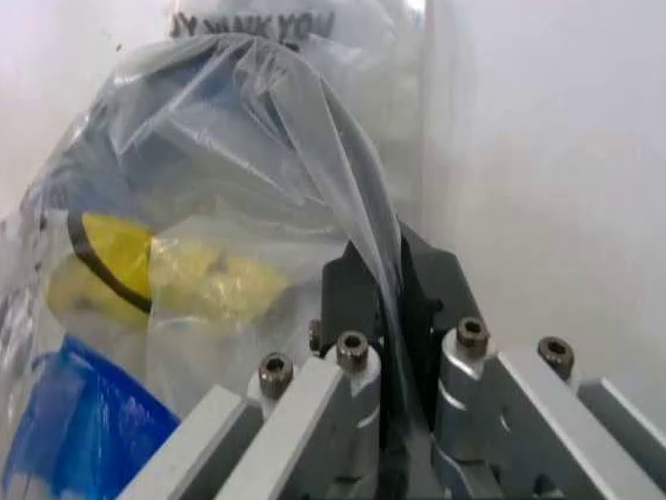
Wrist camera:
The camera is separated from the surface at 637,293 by 14 inches.
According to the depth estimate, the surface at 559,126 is 13 inches from the camera.
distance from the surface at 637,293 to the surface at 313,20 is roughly 14 inches
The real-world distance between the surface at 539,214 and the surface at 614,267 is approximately 3 inches.
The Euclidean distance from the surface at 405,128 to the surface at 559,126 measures 5 inches.
